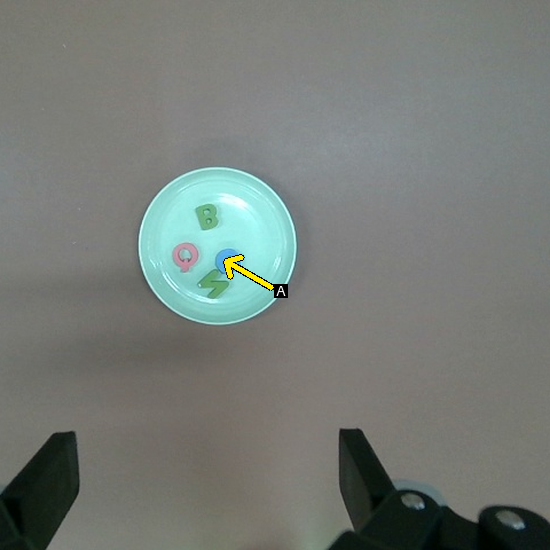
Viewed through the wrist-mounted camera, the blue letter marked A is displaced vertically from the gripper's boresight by three centimetres up.
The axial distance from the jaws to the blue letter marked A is forty-two centimetres.
